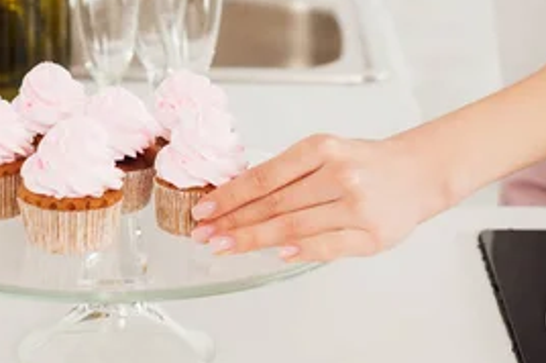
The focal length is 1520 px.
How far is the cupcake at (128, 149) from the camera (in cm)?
106.4
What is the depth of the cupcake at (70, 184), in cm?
99.6
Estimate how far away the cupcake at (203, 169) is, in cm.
101.7
